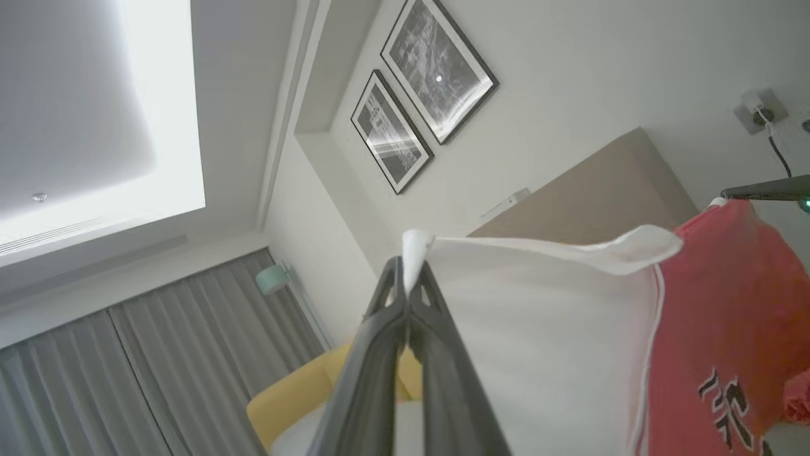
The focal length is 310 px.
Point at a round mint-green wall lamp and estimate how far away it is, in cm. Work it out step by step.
Pixel: (273, 278)
Opposite edges: (258, 286), (286, 271)
Apparent size = sqrt((286 - 258)**2 + (286 - 271)**2) = 32 px
Physical size ~ 29.0 cm
Depth = focal length * physical size / apparent size = 310 * 29.0 / 32 = 280.9 cm
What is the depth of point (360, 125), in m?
1.969
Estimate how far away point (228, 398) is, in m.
2.831
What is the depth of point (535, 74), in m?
1.148
